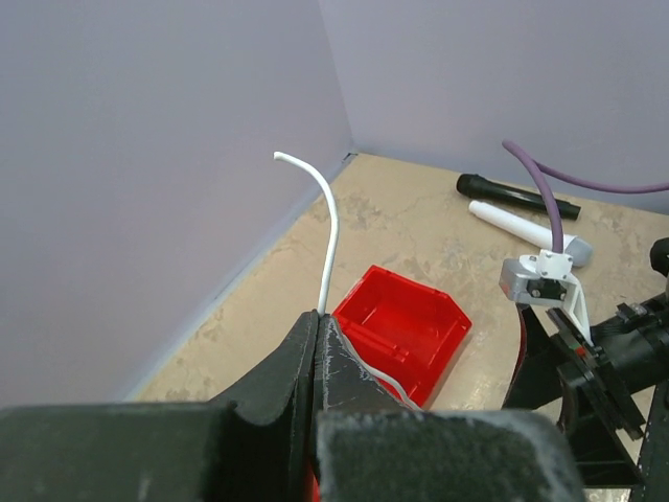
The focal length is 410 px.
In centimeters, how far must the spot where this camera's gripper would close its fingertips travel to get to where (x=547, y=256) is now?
22.2

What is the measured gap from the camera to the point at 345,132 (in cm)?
104.9

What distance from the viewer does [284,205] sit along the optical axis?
94.6 centimetres

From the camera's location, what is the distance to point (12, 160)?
530mm

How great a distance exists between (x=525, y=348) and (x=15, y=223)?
655mm

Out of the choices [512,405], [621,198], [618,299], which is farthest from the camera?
[621,198]

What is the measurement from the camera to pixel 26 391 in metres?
0.61

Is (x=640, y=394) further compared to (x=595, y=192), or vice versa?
(x=595, y=192)

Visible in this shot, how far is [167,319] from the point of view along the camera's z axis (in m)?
0.78

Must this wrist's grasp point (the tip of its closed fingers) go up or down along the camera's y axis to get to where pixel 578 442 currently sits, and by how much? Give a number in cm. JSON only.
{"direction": "down", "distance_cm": 11.3}

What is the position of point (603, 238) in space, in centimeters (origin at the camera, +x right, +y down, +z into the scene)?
(46.2, -2.7, 71.1)

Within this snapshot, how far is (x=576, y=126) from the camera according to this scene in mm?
723

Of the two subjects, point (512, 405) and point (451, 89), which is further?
point (451, 89)

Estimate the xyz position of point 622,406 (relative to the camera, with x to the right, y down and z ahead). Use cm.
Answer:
(20.7, 11.2, 29.6)

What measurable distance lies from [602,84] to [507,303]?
389 mm

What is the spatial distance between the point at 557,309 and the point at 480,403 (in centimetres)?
30.6

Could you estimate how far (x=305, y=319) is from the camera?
0.435 ft

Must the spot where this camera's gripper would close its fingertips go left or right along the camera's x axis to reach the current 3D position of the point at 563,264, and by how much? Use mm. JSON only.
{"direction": "right", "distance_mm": 171}

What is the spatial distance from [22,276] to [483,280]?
0.72m

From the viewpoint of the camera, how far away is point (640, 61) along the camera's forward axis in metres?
0.61

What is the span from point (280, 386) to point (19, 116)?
635 mm

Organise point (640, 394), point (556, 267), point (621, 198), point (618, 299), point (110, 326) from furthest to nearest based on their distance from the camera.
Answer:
point (621, 198), point (110, 326), point (618, 299), point (640, 394), point (556, 267)

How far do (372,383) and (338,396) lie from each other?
1.0 cm

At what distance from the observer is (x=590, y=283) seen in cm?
66.0

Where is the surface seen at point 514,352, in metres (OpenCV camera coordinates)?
(0.263, 0.149, 0.614)

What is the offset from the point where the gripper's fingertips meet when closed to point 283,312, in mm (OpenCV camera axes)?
(-100, 85, 624)

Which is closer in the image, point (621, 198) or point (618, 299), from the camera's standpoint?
point (618, 299)
